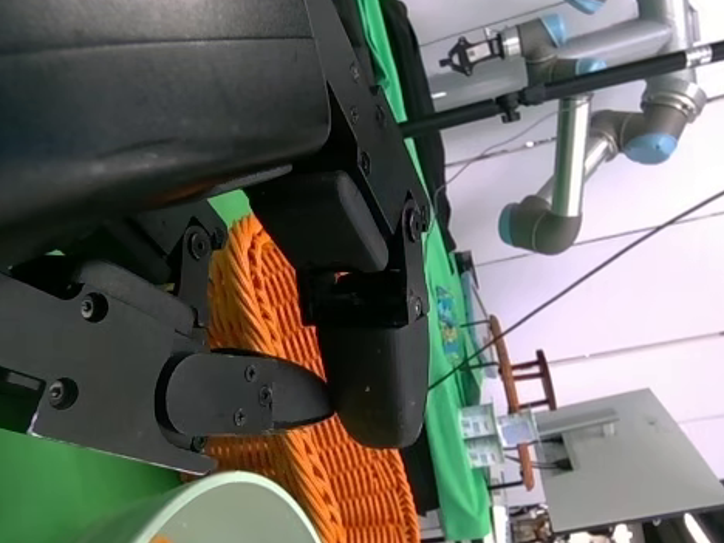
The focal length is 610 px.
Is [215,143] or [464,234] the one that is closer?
[215,143]

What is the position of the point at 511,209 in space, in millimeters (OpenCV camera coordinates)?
(390, -160, 1611)

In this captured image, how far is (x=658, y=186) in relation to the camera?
6.224ft

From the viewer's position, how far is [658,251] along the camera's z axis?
1.915m

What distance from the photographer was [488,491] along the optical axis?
3.528 feet

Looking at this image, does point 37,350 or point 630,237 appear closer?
point 37,350

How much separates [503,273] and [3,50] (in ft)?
6.720

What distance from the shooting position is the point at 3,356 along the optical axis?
0.084 meters

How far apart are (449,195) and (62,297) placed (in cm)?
190.7

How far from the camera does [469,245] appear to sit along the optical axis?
6.542ft

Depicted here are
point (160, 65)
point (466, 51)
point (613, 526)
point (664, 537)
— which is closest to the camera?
point (160, 65)

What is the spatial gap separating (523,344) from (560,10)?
1.011m

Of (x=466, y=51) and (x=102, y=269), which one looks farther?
(x=466, y=51)

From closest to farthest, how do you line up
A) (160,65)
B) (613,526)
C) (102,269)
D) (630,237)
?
(160,65), (102,269), (613,526), (630,237)

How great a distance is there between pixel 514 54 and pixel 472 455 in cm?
92.9

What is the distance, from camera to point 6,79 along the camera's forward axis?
61mm

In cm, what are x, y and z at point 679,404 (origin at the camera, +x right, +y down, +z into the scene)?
(109.7, 46.1, 207.8)

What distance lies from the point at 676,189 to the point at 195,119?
2.078 metres

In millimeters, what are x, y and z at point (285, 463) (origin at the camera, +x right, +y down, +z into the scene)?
(-36, 90, 276)

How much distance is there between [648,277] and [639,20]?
2.532 feet

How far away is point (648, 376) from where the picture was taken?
2.052 meters

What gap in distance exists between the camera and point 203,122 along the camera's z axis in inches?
3.25

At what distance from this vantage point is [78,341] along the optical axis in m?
0.096
